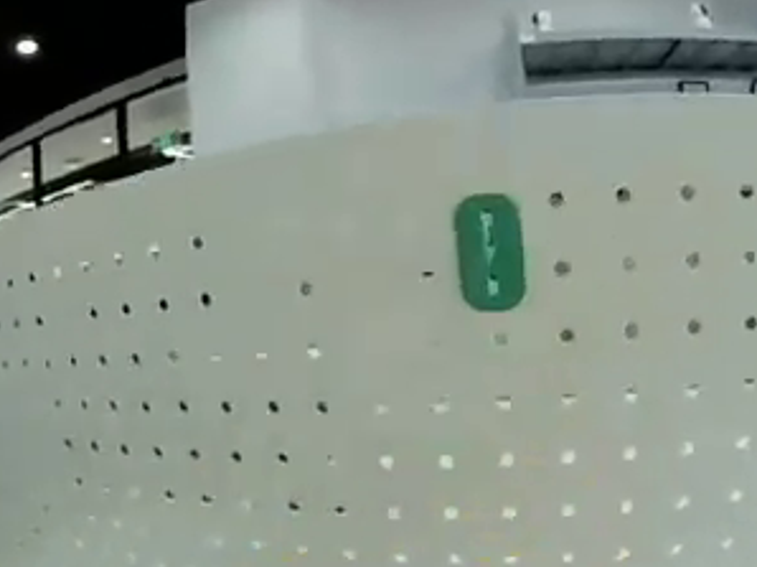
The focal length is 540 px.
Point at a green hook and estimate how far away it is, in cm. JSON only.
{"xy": [489, 250], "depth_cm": 20.0}
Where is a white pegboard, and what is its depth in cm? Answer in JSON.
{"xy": [669, 466], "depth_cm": 20.0}
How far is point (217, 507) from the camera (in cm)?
26.0
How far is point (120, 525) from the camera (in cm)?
28.5
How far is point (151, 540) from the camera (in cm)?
28.0
